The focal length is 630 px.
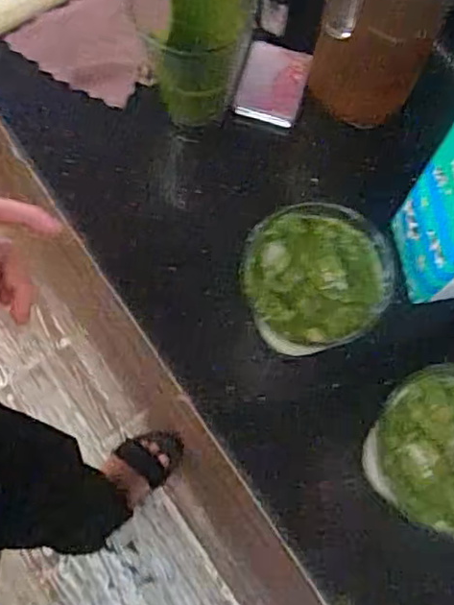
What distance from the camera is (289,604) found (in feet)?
4.112

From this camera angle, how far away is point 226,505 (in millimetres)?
1277

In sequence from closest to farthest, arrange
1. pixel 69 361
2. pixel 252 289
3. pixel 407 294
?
1. pixel 252 289
2. pixel 407 294
3. pixel 69 361

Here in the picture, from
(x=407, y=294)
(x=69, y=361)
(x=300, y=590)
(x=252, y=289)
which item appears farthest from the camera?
(x=69, y=361)

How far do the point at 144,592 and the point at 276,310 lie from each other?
41.35 inches

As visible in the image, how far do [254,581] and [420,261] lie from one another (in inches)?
38.77

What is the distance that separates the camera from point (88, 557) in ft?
4.225

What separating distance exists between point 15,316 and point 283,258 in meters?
1.108

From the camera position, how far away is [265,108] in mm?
561

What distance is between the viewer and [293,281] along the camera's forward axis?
1.291 ft

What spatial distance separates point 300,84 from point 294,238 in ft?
0.738

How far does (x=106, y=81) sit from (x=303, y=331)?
32.3 centimetres

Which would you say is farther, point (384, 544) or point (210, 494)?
point (210, 494)

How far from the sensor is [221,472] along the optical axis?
4.213ft

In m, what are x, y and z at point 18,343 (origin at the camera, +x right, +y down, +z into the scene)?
(-0.433, 0.079, 1.384)

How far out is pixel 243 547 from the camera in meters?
1.275

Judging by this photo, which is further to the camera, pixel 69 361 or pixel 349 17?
pixel 69 361

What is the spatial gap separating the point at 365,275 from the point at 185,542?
3.374ft

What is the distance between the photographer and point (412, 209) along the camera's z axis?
18.76 inches

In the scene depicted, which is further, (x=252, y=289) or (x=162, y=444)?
(x=162, y=444)

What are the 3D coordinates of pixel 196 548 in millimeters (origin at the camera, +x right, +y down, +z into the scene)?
(-55, 466, 1289)

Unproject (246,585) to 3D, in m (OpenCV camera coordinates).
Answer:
(0.041, 0.531, 1.277)

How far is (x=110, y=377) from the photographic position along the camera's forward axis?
1351mm
